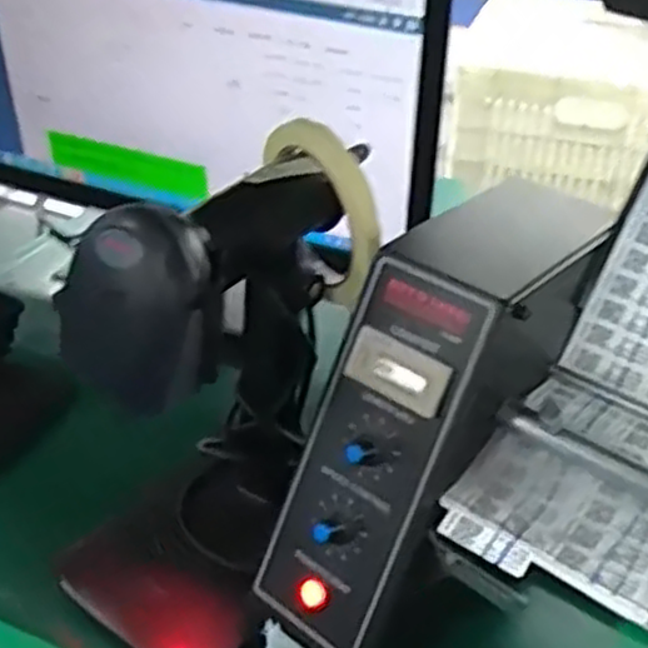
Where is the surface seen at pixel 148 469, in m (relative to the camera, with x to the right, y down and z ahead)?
(-0.110, 0.091, 0.548)

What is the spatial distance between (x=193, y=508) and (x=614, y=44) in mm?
1690

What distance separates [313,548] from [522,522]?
0.330 ft

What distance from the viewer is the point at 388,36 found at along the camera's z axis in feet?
1.88

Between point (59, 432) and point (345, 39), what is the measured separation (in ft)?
1.09

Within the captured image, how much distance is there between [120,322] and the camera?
1.199 feet

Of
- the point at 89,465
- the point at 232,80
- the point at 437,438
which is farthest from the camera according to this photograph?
the point at 232,80

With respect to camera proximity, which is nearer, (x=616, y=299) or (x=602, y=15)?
(x=616, y=299)

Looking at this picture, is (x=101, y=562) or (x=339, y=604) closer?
(x=339, y=604)

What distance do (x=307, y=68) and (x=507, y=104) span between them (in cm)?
88.3

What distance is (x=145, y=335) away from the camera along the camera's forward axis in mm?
370

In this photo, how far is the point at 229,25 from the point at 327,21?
0.07 meters

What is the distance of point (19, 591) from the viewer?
50.3 cm

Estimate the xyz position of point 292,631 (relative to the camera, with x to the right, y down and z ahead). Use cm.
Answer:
(-1.5, 14.6, 42.0)

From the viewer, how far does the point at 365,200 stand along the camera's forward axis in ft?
1.44

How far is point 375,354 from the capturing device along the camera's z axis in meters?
0.39

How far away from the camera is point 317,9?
1.894 ft

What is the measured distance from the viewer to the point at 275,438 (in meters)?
0.50

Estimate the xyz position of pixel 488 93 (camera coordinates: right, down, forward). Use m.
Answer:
(0.274, -0.385, 1.405)

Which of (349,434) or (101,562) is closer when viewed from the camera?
(349,434)

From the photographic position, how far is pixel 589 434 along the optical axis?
395 millimetres

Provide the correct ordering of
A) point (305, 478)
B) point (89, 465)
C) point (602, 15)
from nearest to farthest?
1. point (305, 478)
2. point (89, 465)
3. point (602, 15)

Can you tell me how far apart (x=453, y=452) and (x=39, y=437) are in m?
0.32
